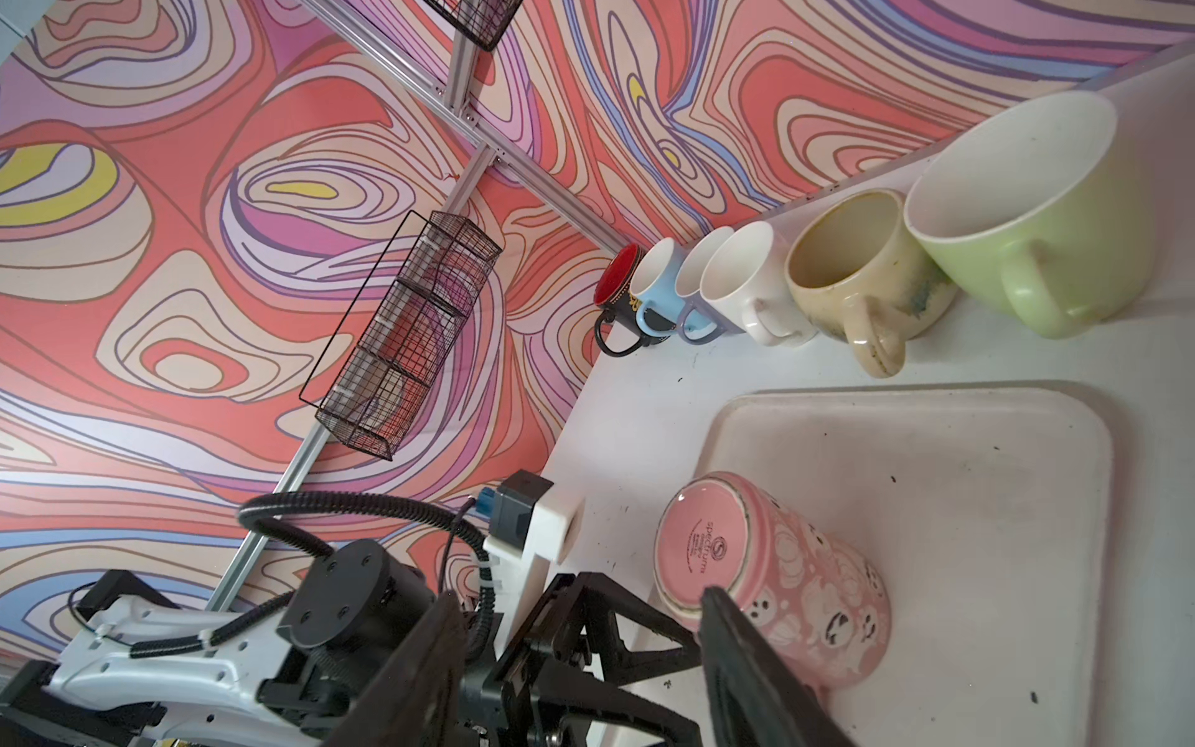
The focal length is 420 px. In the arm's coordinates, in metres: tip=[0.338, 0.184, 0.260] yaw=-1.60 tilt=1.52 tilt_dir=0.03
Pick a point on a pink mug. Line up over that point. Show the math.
Pink mug: at (736, 543)
Spot straight below the gripper: below the image
Offset right in the image ≈ -0.014 m
Offset up in the image ≈ 0.084 m
Image right, in the arm's axes = (cos(yaw), sin(yaw)) = (cos(-1.60), sin(-1.60)) = (-0.029, -1.000)
Image up, in the arm's axes = (-sin(yaw), cos(yaw)) = (1.000, -0.029)
Move = offset right × image right + offset up × image up = -0.014 × (-0.029, -1.000) + 0.084 × (1.000, -0.029) = (0.084, 0.012) m
Goal = tip + move = (0.338, 0.184) + (0.084, 0.012) = (0.422, 0.196) m
Distance to move = √(0.084² + 0.012²) = 0.085 m
Lined up already (within 0.02 m)? 0.085 ≥ 0.02, so no
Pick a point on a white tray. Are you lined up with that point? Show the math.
White tray: at (960, 480)
Spot straight below the gripper: below the image
Offset right in the image ≈ 0.077 m
Offset up in the image ≈ 0.125 m
Image right, in the arm's axes = (cos(yaw), sin(yaw)) = (cos(-1.60), sin(-1.60)) = (-0.029, -1.000)
Image up, in the arm's axes = (-sin(yaw), cos(yaw)) = (1.000, -0.029)
Move = offset right × image right + offset up × image up = 0.077 × (-0.029, -1.000) + 0.125 × (1.000, -0.029) = (0.123, -0.081) m
Goal = tip + move = (0.338, 0.184) + (0.123, -0.081) = (0.461, 0.103) m
Distance to move = √(0.123² + (-0.081)²) = 0.147 m
Lined up (within 0.02 m)? 0.147 ≥ 0.02, so no
